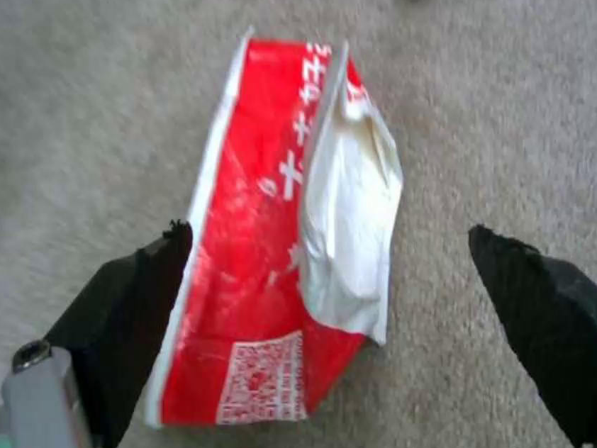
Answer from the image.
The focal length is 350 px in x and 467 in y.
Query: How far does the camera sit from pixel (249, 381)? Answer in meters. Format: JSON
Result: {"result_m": 0.13}
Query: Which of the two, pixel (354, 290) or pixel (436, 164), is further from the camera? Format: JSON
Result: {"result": "pixel (436, 164)"}
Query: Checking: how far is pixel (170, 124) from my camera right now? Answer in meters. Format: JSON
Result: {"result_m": 0.17}
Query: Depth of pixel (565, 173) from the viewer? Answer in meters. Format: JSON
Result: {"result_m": 0.18}
